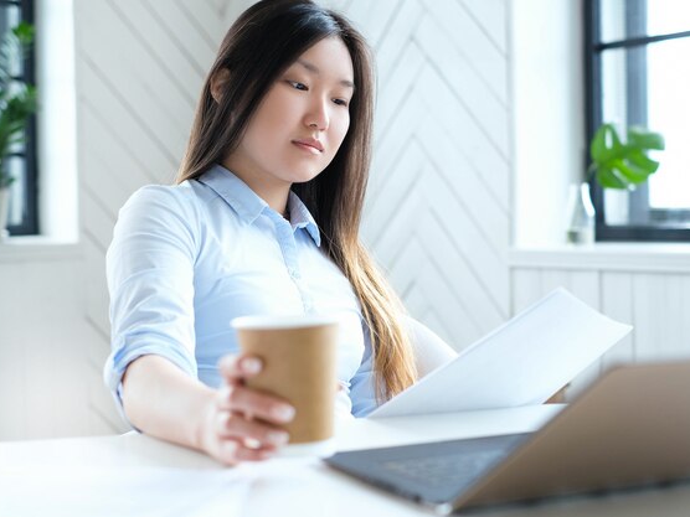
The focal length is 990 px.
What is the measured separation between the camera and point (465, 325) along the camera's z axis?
2.84 metres

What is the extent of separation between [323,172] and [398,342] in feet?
1.37

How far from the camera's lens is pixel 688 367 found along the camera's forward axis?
681 mm

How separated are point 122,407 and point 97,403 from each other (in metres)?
2.05

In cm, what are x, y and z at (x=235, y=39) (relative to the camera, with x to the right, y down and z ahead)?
(-18, -36, 164)

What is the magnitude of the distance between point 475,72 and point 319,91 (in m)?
1.23

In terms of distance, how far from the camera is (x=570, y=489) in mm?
706

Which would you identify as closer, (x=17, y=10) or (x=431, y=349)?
(x=431, y=349)

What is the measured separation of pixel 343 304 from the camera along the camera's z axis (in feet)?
5.39

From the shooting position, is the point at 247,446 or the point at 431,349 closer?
the point at 247,446

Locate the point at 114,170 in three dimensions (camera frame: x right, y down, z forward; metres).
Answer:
(-0.73, -0.28, 3.15)

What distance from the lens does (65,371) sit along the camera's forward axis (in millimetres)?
3050

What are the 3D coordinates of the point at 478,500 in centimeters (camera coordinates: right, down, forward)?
(9, 16, 66)

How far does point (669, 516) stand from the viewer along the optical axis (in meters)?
0.67

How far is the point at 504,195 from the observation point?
8.86ft

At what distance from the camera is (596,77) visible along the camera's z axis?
9.14 feet

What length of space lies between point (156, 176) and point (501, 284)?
123 centimetres

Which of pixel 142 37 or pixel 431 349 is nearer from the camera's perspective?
pixel 431 349

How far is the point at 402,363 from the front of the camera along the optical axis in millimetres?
1559

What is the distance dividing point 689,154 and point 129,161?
66.9 inches

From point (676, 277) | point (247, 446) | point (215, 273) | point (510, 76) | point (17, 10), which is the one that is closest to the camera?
point (247, 446)

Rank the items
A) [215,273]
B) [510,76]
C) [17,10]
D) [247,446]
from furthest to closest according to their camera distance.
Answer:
[17,10] → [510,76] → [215,273] → [247,446]

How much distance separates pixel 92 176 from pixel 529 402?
2184mm
